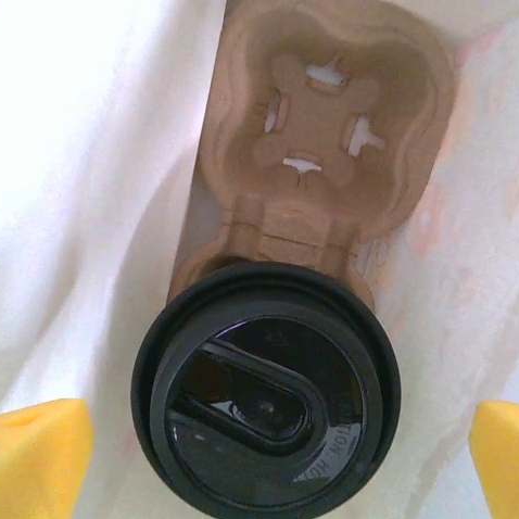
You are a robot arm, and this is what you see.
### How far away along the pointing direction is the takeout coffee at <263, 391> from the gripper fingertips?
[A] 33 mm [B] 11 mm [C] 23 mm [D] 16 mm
A

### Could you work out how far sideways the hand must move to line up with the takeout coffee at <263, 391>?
left 5 mm

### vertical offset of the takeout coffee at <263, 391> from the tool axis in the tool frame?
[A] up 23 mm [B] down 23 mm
B

